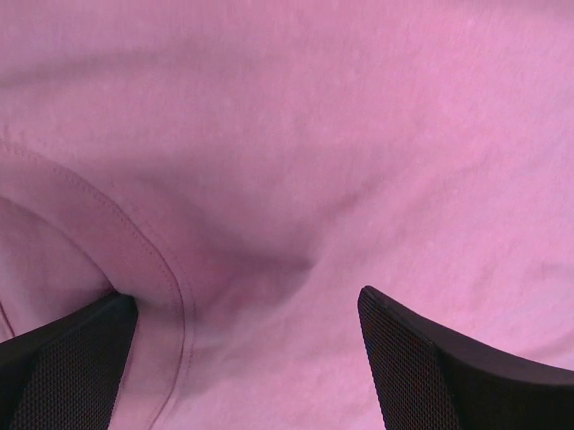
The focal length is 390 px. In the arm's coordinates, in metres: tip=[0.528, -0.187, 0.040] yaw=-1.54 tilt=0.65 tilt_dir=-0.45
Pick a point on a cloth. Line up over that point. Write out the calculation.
Cloth: at (235, 164)
Where the gripper would land: (234, 280)
Gap right in the image ≈ 0.001 m
Gap up in the image ≈ 0.047 m
Image right, in the arm's axes = (cos(yaw), sin(yaw)) = (cos(-1.54), sin(-1.54)) = (0.031, -1.000)
Image up, in the arm's axes = (-sin(yaw), cos(yaw)) = (1.000, 0.031)
Move = gap right × image right + gap up × image up = 0.001 × (0.031, -1.000) + 0.047 × (1.000, 0.031) = (0.047, 0.000) m
Target = tip + move = (0.528, -0.187) + (0.047, 0.000) = (0.575, -0.187) m
Length of the move = √(0.047² + 0.000²) = 0.047 m
Lined up to begin with (within 0.02 m)? 0.047 ≥ 0.02, so no
